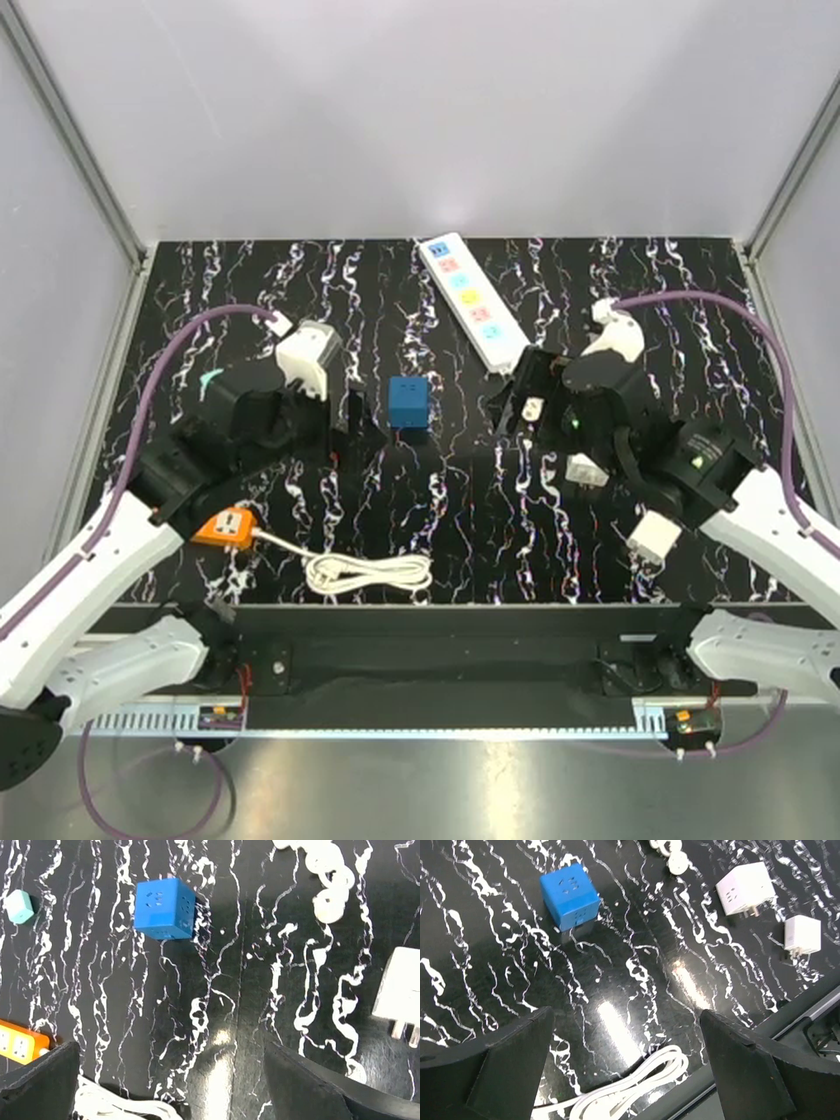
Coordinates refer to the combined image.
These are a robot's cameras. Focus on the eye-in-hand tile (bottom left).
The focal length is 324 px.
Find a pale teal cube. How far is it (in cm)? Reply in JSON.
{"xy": [20, 906], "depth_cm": 56.5}
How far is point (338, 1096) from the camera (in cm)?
8.4
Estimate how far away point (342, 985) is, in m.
0.347
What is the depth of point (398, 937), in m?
0.327
